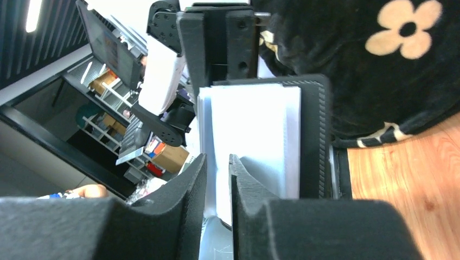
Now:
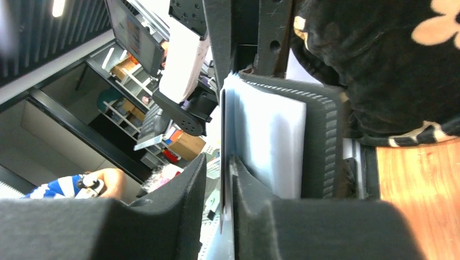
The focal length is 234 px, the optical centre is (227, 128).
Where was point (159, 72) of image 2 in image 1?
[138, 85]
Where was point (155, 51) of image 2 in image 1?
[133, 65]
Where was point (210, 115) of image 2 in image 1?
[189, 126]
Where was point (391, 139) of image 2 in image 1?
[359, 140]
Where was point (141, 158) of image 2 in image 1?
[124, 173]
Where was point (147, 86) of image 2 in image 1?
[128, 99]
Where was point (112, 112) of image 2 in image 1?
[91, 127]
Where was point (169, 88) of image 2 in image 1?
[148, 100]
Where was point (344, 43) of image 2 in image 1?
[309, 54]
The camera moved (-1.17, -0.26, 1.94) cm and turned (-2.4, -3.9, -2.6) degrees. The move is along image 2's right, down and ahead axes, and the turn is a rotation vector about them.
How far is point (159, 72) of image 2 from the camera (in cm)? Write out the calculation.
Match in image 1: (138, 85)
Lens distortion: small
Without the rotation = (138, 85) rotated by (2.4, 3.9, 2.6) degrees = (157, 72)
Disparity in x = 157 - 159 = -2 px, too small to triangulate
Depth ≈ 78.6 cm
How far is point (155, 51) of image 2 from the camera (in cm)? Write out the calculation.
Match in image 1: (133, 65)
Lens distortion: small
Without the rotation = (133, 65) rotated by (2.4, 3.9, 2.6) degrees = (153, 52)
Disparity in x = 153 - 155 = -2 px, too small to triangulate
Depth ≈ 62.9 cm
